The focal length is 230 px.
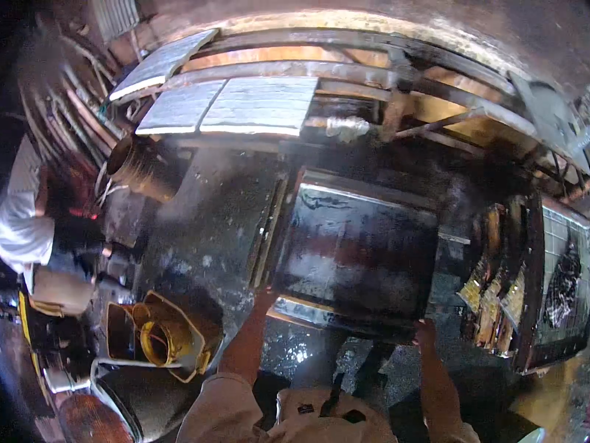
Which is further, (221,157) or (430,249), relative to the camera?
(221,157)

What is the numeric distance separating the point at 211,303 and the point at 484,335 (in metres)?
1.492

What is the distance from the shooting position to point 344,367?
111.2 cm

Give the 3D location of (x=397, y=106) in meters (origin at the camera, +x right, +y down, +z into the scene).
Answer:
(0.371, -0.430, 0.705)

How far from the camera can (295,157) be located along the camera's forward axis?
1263 mm

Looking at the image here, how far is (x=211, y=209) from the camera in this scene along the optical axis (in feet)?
5.037

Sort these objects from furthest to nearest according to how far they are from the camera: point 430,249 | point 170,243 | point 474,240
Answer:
1. point 170,243
2. point 474,240
3. point 430,249

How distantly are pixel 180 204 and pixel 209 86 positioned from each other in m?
0.883

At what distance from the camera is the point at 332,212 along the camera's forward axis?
30.40 inches

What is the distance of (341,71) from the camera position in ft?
2.164

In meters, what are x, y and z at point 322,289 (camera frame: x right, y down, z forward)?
(0.086, 0.218, 0.704)

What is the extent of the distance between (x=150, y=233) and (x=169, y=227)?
223 mm

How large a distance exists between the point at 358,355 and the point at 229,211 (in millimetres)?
1217

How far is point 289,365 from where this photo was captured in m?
1.211

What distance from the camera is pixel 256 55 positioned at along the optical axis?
108.5 centimetres

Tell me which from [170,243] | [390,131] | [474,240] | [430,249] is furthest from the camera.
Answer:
[170,243]

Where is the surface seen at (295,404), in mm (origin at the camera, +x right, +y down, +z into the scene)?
(-11, 493, 471)

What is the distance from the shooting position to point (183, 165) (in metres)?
1.610

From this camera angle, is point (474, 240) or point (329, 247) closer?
point (329, 247)

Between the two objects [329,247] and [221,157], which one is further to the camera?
[221,157]

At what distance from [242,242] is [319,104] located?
1.006 metres

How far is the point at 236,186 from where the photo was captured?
154.4 cm

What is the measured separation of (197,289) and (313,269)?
1.058 metres
